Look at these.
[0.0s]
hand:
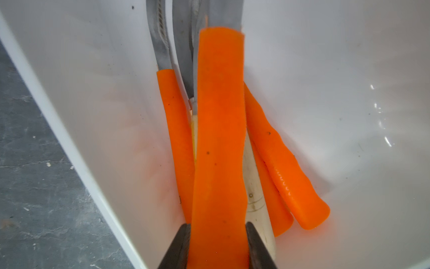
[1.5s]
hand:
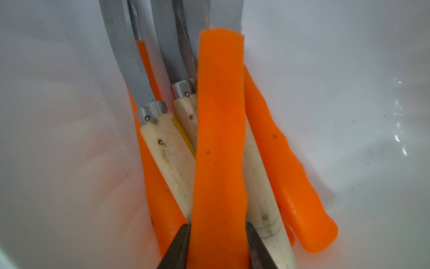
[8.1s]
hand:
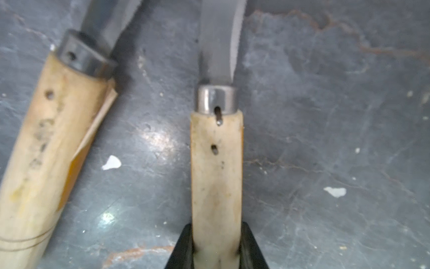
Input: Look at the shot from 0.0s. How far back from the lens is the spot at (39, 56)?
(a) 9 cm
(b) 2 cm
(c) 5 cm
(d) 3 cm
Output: a
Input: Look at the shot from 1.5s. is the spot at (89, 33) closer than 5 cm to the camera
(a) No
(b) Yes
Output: a
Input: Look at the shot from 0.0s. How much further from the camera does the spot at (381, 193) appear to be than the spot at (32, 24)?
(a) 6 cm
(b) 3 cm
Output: a
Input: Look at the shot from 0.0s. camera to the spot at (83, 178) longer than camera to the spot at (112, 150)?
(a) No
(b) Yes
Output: a
